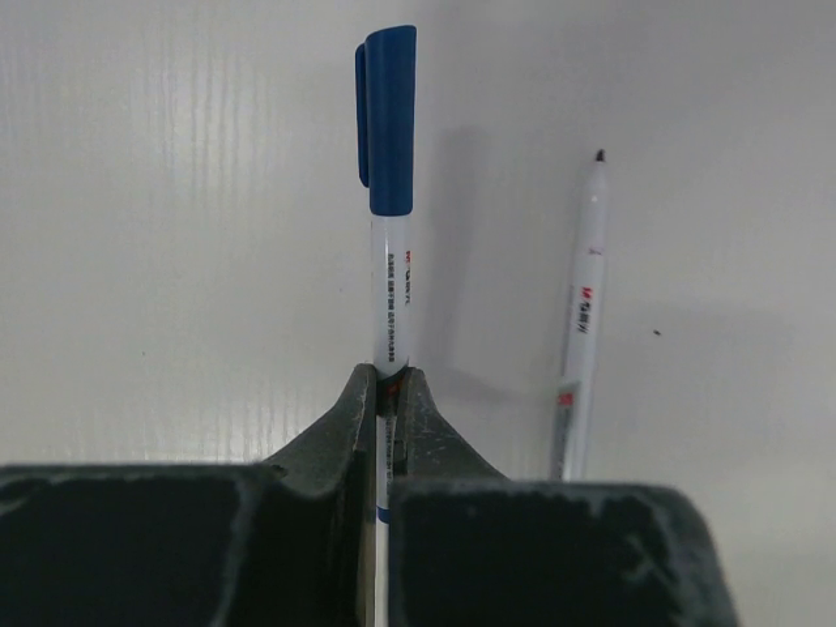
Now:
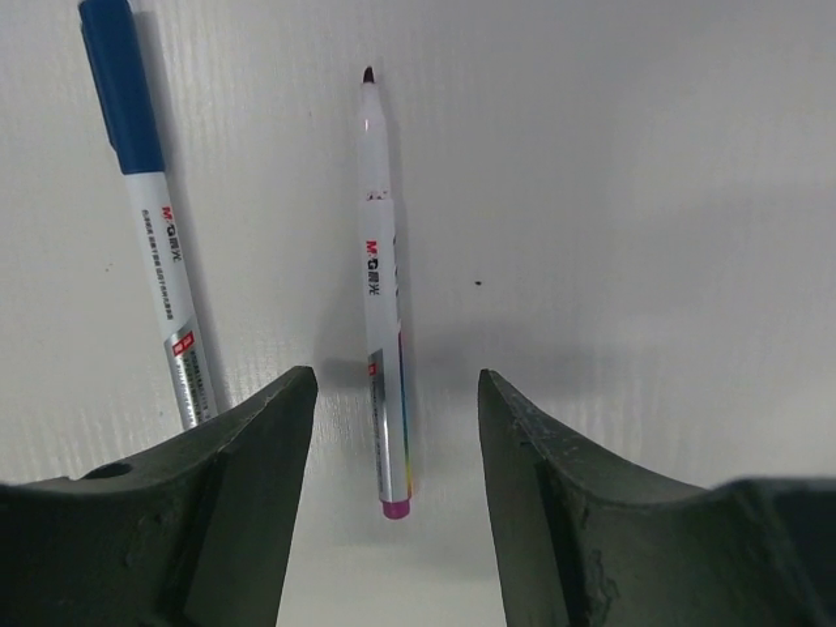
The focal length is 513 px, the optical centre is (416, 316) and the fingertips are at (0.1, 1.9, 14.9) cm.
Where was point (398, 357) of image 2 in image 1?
[591, 389]
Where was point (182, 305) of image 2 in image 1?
[404, 349]
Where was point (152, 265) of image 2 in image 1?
[385, 309]
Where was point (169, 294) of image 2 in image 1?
[395, 338]
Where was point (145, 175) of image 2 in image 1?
[396, 218]
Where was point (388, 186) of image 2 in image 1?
[604, 244]
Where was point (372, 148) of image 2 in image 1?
[597, 211]
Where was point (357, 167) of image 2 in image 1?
[579, 227]
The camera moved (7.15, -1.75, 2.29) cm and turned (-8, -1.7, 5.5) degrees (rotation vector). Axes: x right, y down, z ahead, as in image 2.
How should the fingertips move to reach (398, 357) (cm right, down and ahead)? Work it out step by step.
Same point in image 1: (591, 389)
Lens distortion: small
With the camera's turn undone = (591, 389) rotated by (8, 1.7, -5.5) degrees = (610, 300)
Disparity in x = 610 - 398 = 212 px
Pixels from centre = 610 - 416 = 194 px
Depth = (focal length * move right - pixels from centre * move ahead) / disparity = (513 * 7.15 - 194 * 2.29) / 212 = (3667.95 - 444.26) / 212 = 3223.69 / 212 = 15.2 cm
Right of the camera = (x - centre x) * depth / focal length = (398 - 416) * 15.2 / 513 = -0.5 cm
Down from the camera = (y - centre y) * depth / focal length = (357 - 316) * 15.2 / 513 = 1.2 cm
Offset = (right, down, depth) - fingertips = (-0.5, 1.2, 15.2) - (0.1, 1.9, 14.9) = (-0.6, -0.7, 0.3) cm
Would closing now pinch that exact spot? maybe
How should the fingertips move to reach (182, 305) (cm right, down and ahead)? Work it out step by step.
Same point in image 1: (404, 349)
Lens distortion: small
With the camera's turn undone = (404, 349) rotated by (8, 1.7, -5.5) degrees = (419, 278)
Disparity in x = 419 - 182 = 237 px
Pixels from centre = 419 - 416 = 3 px
Depth = (focal length * move right - pixels from centre * move ahead) / disparity = (513 * 7.15 - 3 * 2.29) / 237 = (3667.95 - 6.87) / 237 = 3661.08 / 237 = 15.4 cm
Right of the camera = (x - centre x) * depth / focal length = (182 - 416) * 15.4 / 513 = -7.0 cm
Down from the camera = (y - centre y) * depth / focal length = (305 - 316) * 15.4 / 513 = -0.3 cm
Offset = (right, down, depth) - fingertips = (-7.0, -0.3, 15.4) - (0.1, 1.9, 14.9) = (-7.1, -2.2, 0.5) cm
Would closing now pinch that exact spot? no
